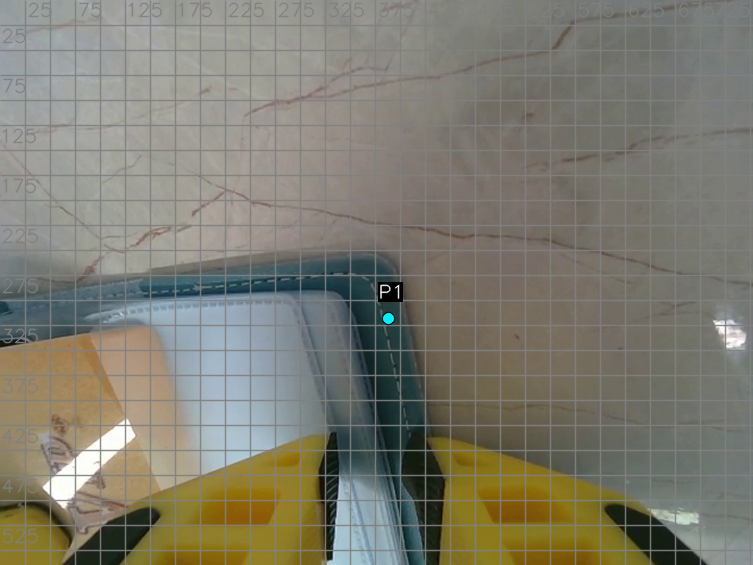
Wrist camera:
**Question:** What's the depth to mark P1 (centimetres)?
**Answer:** The camera is 8.4 cm from mark P1.

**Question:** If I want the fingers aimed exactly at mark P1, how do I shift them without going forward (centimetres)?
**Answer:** 0.2 cm right and 3.0 cm up, then it's aligned.

